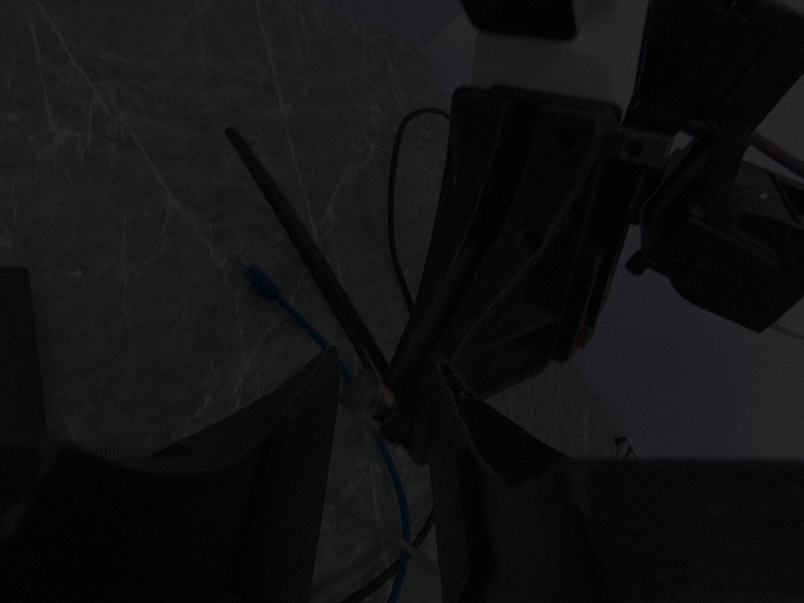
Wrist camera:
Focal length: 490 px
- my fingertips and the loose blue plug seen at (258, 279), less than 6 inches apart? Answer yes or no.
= No.
